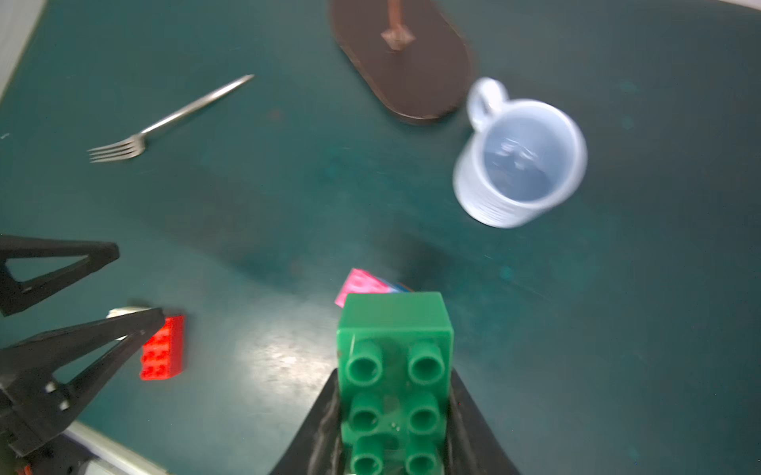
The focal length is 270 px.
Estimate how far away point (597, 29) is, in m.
0.334
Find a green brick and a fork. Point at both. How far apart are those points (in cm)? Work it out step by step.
Green brick: pixel (394, 329), depth ~ 6.9 cm
Fork: pixel (123, 151), depth ~ 37.7 cm
Gap across the image ~ 39.7 cm
Depth gap = 37.7 - 6.9 = 30.8 cm
Total distance = sqrt(gap across the image**2 + depth gap**2) = sqrt(39.7**2 + 30.8**2) = 50.2 cm
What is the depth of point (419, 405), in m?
0.068
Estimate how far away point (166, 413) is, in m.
0.325
